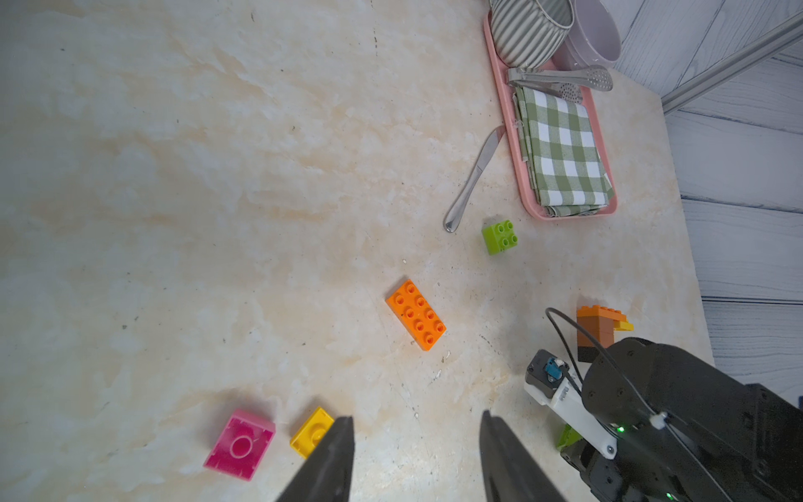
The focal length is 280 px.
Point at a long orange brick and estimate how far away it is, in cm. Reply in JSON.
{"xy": [417, 314], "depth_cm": 27.8}
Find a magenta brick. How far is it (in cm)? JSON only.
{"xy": [239, 444], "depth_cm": 19.3}
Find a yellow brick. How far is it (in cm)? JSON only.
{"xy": [310, 431], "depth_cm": 22.1}
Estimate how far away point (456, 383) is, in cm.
29.6
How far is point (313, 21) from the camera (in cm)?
29.3
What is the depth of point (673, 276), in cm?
54.3
